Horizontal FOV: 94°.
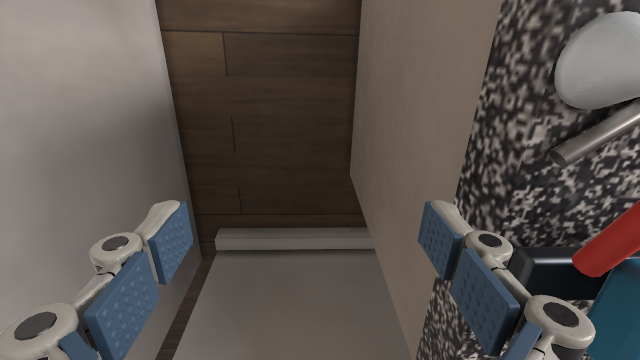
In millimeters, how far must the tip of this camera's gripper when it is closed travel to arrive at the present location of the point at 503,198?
167

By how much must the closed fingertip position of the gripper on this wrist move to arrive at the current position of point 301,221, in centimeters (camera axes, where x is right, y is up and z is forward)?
(-7.5, -16.3, 116.3)

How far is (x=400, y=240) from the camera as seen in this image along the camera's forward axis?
55.9 cm

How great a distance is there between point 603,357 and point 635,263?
6.3 centimetres

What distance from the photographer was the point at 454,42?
0.36 metres

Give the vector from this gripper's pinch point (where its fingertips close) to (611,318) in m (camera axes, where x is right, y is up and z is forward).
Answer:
(0.181, -0.064, 0.040)

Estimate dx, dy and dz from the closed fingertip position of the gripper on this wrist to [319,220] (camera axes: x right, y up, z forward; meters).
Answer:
(0.003, -0.158, 1.165)

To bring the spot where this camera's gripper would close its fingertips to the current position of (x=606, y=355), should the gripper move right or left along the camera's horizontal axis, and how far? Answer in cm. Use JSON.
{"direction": "right", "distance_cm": 18.1}

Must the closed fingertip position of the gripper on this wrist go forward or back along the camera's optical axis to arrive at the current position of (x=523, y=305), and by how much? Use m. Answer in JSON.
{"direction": "back", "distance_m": 0.051}

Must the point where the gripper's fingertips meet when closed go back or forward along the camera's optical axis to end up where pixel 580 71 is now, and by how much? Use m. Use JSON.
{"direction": "forward", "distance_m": 0.030}

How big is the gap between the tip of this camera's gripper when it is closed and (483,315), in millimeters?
76

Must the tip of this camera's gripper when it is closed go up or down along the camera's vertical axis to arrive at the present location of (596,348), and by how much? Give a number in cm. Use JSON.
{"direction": "down", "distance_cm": 8.8}

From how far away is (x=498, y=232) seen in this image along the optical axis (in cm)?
23.0

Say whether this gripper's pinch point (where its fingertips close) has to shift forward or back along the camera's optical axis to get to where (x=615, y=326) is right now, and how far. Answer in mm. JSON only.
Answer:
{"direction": "forward", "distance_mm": 38}

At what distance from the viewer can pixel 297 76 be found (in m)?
1.05

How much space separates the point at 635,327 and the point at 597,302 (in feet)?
0.07

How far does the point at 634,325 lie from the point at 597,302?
0.86 inches

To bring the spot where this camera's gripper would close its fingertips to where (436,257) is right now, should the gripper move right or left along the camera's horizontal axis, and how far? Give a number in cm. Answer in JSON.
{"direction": "right", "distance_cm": 5.4}

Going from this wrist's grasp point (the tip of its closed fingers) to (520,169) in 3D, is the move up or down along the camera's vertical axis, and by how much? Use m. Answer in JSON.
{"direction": "up", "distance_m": 0.026}

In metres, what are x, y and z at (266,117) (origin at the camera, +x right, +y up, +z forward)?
(-0.198, 0.232, 1.103)
